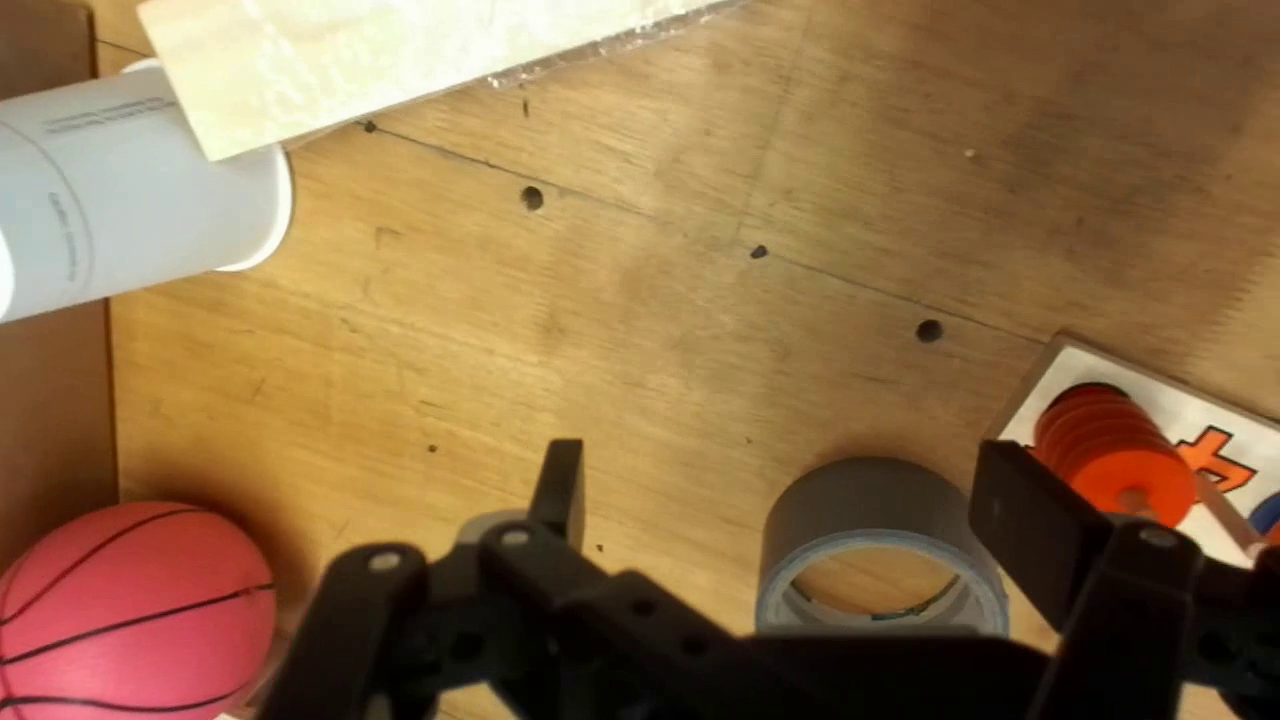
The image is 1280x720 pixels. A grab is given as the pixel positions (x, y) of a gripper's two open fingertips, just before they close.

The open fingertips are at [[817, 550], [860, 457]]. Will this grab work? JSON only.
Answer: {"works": false, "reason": "slips"}

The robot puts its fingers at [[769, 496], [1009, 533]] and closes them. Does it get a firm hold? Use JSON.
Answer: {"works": true}

